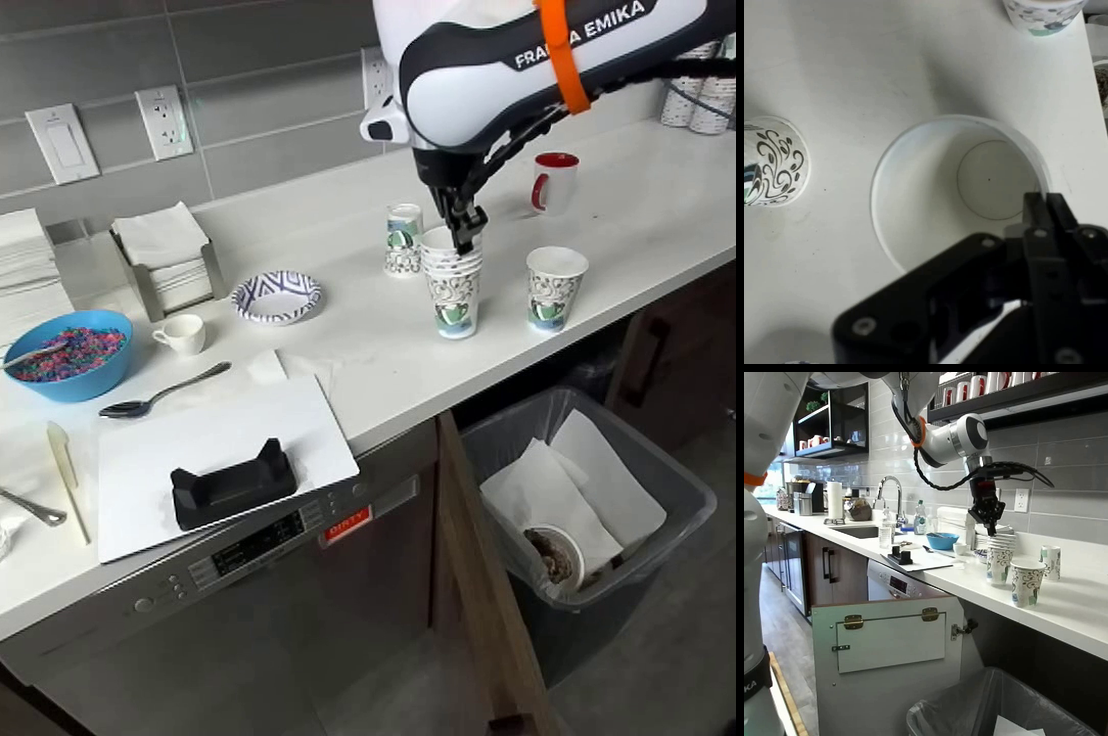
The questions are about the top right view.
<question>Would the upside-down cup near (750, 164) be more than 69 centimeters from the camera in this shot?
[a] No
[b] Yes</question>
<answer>[a]</answer>
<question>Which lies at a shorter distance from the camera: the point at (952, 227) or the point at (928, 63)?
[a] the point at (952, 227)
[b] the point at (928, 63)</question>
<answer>[a]</answer>
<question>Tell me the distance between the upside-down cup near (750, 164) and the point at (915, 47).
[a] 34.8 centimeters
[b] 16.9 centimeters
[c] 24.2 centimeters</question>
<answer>[b]</answer>
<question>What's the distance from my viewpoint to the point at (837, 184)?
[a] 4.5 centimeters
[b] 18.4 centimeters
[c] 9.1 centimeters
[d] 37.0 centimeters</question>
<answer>[d]</answer>
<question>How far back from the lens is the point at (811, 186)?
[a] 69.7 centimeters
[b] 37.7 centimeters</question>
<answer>[b]</answer>
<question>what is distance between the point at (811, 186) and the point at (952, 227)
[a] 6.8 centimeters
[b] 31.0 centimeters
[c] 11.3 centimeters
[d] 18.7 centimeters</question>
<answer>[d]</answer>
